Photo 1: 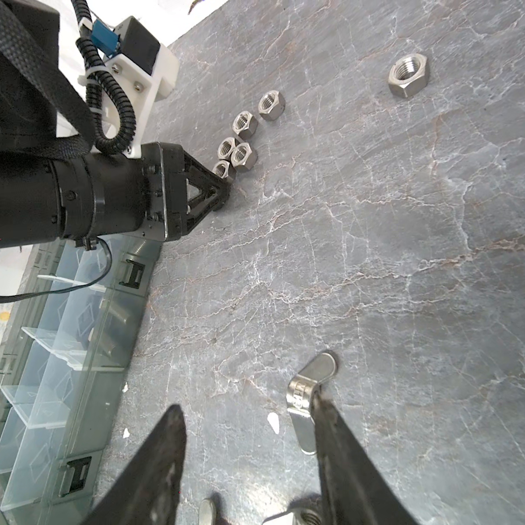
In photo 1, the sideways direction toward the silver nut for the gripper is right.
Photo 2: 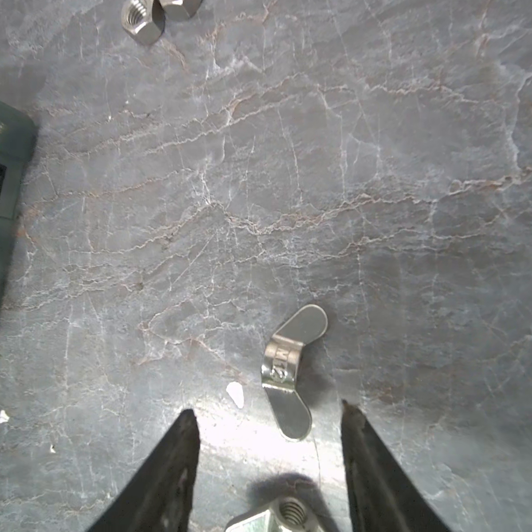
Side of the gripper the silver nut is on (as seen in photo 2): left
